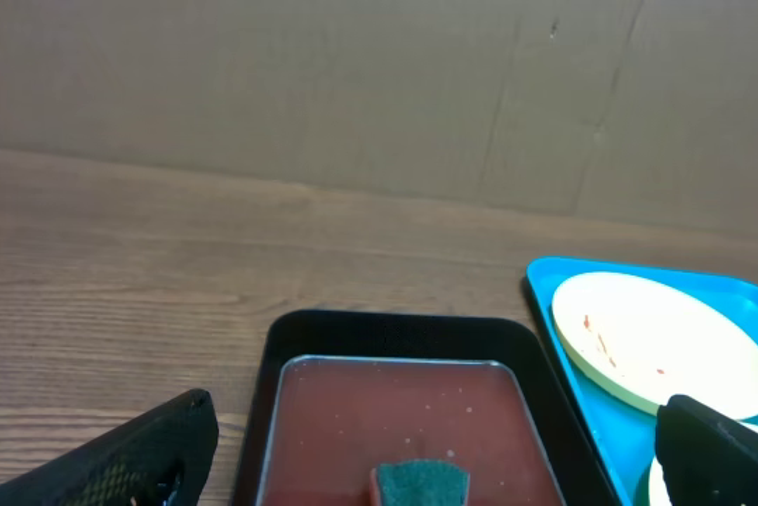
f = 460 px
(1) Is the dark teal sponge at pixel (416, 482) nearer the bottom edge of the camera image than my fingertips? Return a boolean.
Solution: true
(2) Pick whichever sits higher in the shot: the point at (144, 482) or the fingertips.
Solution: the fingertips
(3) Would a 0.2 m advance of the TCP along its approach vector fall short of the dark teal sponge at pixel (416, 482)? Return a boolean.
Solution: false
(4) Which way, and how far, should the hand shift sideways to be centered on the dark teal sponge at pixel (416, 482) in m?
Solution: left 0.011 m
